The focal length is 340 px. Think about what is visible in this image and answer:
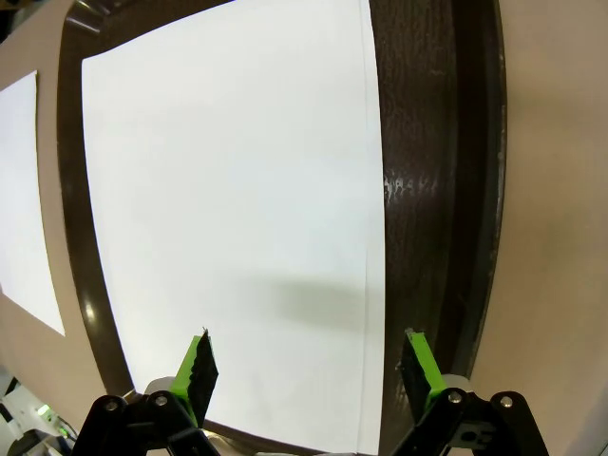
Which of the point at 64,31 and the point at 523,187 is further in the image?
the point at 64,31

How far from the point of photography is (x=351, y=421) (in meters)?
0.204

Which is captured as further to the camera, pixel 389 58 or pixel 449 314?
pixel 449 314

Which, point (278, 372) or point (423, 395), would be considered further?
point (278, 372)

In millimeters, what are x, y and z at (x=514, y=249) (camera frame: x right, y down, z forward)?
(102, 5, 146)

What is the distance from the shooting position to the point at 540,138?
0.129 meters

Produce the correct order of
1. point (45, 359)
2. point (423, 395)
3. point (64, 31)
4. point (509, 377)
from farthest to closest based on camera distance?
point (45, 359) > point (64, 31) > point (509, 377) > point (423, 395)

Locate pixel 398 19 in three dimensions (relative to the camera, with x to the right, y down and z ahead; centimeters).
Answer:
(4.5, -10.6, 13.8)

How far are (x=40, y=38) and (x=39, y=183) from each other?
15.7 centimetres

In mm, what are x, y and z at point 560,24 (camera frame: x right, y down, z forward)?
(125, -105, 109)

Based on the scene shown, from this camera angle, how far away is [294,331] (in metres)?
0.200

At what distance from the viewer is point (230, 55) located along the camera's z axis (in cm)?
17.1

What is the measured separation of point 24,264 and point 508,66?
0.503 meters

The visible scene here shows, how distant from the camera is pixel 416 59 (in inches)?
5.55

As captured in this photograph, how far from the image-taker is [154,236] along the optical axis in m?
0.221

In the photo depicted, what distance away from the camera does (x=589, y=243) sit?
13.0 centimetres

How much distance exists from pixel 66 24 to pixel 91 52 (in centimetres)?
3.6

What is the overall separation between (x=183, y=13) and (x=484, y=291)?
23.6 cm

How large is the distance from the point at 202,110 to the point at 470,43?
14.9cm

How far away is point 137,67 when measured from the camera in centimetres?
19.4

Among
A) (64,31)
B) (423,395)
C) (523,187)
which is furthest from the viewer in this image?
(64,31)

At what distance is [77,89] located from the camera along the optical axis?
0.205 m

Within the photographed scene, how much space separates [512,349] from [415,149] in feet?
0.390
